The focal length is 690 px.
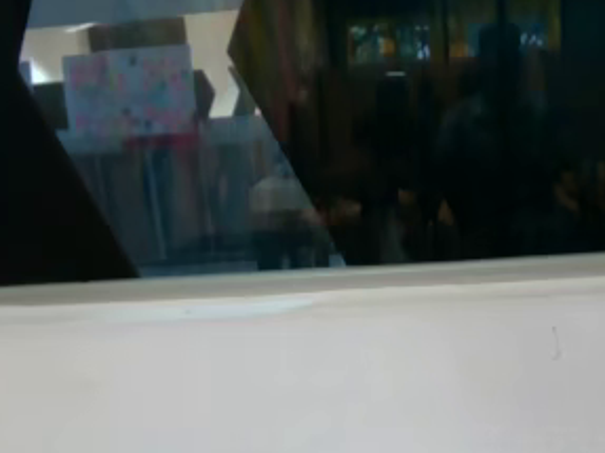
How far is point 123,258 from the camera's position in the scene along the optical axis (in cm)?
70.3

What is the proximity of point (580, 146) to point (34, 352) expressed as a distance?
0.56 metres

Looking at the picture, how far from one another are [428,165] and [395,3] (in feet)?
0.49

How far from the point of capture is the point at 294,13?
25.02 inches

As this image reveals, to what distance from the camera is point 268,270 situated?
2.254 ft

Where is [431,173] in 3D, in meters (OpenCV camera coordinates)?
(0.123, -0.049, 0.648)

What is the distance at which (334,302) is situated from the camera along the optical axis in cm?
63.4

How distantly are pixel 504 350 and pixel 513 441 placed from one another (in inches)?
3.73

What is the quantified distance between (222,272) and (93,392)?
17.3cm

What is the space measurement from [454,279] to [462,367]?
8.4 cm

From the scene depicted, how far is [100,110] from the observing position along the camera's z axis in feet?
2.22

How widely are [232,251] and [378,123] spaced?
190mm

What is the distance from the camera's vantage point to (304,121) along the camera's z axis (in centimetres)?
65.4

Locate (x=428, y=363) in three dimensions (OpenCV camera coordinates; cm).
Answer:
(12.0, 13.0, 63.4)

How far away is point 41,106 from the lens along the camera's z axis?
2.240 ft

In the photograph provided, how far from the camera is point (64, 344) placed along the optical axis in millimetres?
675

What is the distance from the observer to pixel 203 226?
68.6 centimetres

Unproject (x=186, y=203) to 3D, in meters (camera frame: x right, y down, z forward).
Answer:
(-0.112, -0.022, 0.684)

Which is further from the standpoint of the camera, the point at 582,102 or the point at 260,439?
the point at 260,439
